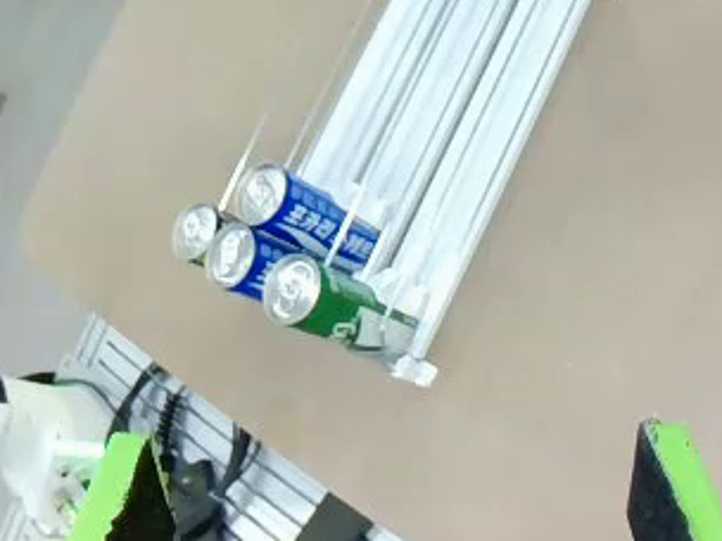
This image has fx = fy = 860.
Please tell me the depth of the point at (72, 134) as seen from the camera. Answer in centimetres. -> 112.8 centimetres.
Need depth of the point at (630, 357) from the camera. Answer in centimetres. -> 60.0 centimetres.
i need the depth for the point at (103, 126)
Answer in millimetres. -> 1088 millimetres.
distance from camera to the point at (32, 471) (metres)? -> 1.028 metres.
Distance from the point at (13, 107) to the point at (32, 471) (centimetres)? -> 244.1 centimetres.
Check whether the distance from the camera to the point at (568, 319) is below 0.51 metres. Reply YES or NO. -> NO.
